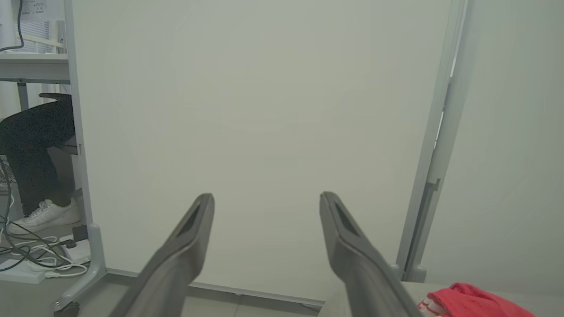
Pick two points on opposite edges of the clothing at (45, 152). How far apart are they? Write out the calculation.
Actual size ≈ 40.1 cm
Edge pixels: (31, 107), (58, 189)
Size in pixels = sqrt((58 - 31)^2 + (189 - 107)^2) = 86 px
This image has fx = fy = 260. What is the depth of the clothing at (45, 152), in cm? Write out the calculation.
Distance from the camera = focal length * actual size / size in pixels = 260 * 40.1 / 86 = 121.2 cm
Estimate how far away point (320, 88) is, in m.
0.633
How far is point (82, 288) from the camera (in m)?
0.775
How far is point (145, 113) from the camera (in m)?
0.705
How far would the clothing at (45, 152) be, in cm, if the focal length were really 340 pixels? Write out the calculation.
Distance from the camera = focal length * actual size / size in pixels = 340 * 40.1 / 86 = 158.5 cm
